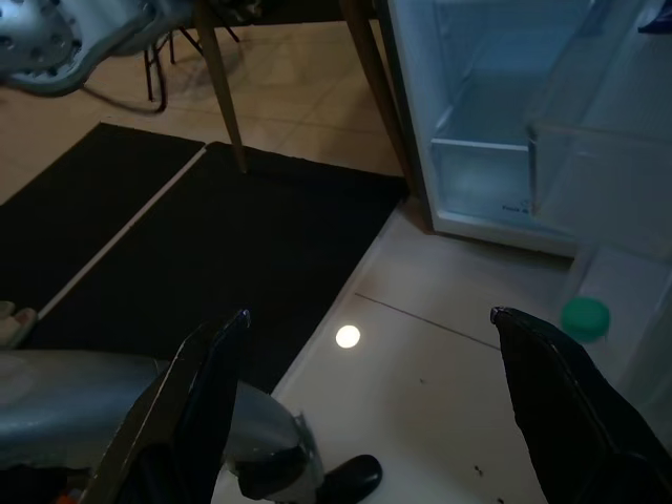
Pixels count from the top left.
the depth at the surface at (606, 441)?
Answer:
6.6 centimeters
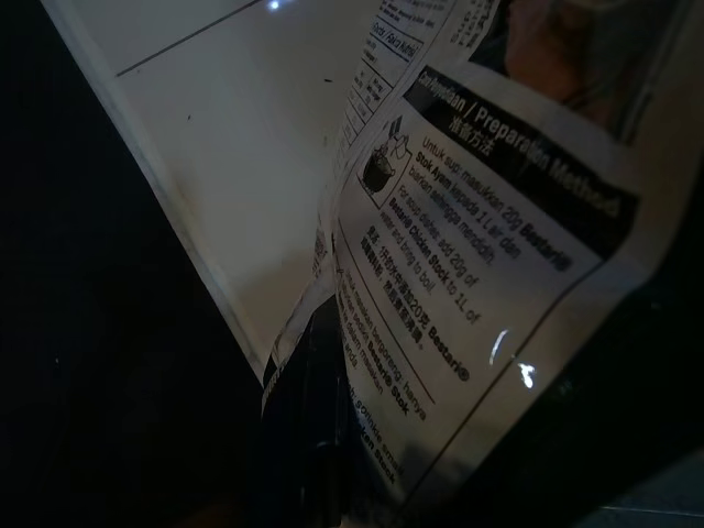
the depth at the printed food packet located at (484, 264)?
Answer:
5.8 centimeters
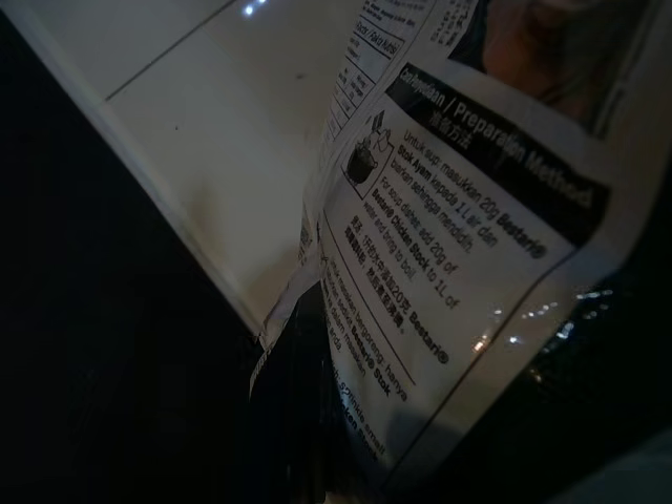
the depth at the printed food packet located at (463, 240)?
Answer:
6.3 centimeters
